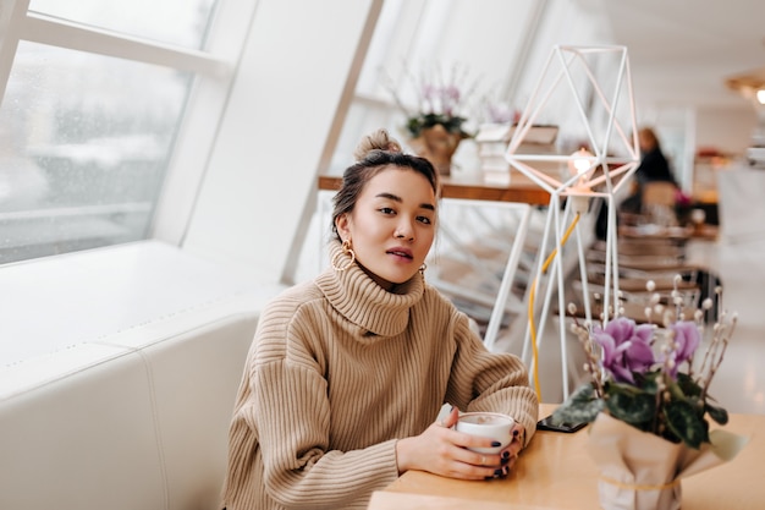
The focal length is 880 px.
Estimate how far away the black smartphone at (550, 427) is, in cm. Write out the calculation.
Edge pixels: (537, 421), (586, 426)
True size across the view ~ 8.7 cm
Size in the image = sqrt((586 - 537)**2 + (426 - 421)**2) = 49 px
Distance from the camera = focal length * true size / size in the image = 880 * 8.7 / 49 = 156.2 cm
